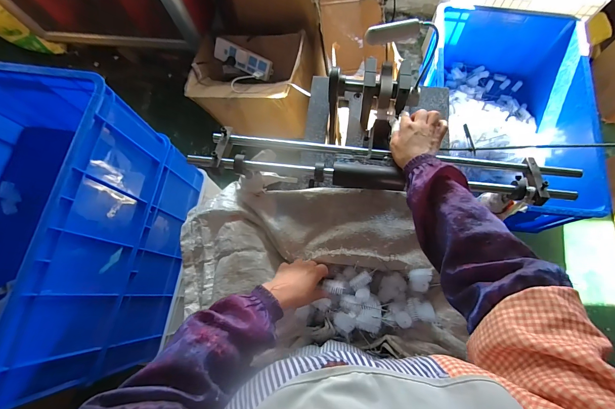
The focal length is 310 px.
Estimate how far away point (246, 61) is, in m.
1.188
